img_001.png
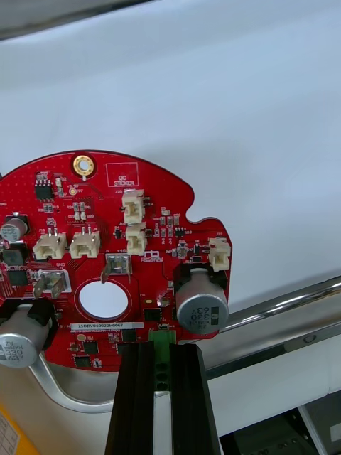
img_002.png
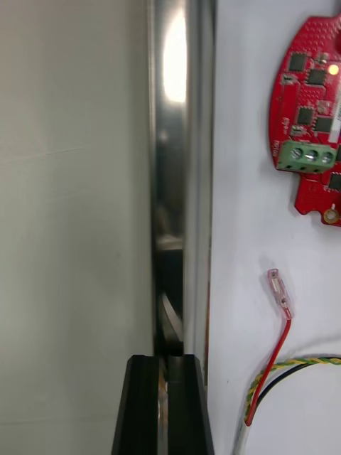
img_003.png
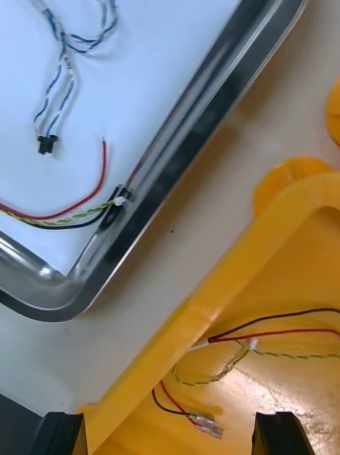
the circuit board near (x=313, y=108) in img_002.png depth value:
4 inches
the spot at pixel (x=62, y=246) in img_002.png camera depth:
5 inches
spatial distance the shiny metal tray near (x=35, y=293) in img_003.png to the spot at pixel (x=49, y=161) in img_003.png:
3 inches
